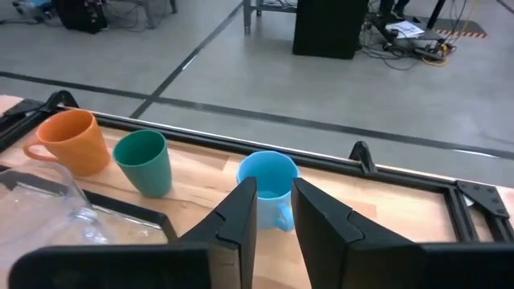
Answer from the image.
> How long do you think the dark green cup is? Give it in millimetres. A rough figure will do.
112 mm
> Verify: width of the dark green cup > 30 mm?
yes
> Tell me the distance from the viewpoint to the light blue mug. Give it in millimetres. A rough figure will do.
411 mm
